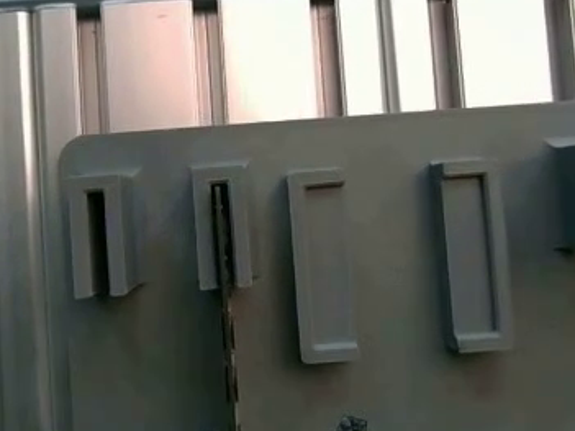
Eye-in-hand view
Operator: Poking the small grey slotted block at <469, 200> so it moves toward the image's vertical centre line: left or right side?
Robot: Right
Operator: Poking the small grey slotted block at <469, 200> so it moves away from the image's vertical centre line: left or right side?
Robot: Left
